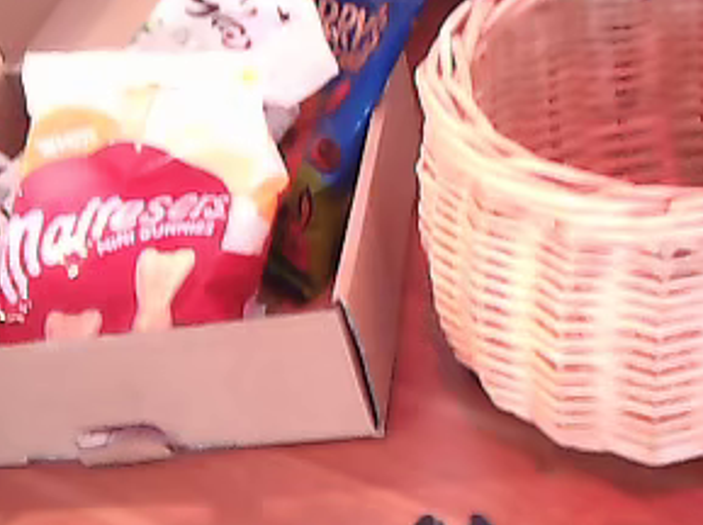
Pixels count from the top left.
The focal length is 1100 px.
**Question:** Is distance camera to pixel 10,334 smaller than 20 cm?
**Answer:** No

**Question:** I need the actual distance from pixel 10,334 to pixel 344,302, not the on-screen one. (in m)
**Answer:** Approximately 0.154 m

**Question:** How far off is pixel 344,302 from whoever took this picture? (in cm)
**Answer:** Approximately 35.6 cm

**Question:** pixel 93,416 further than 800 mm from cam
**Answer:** No

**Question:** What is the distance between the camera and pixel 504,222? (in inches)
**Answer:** Approximately 12.4 in

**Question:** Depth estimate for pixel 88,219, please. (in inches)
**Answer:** Approximately 17.2 in

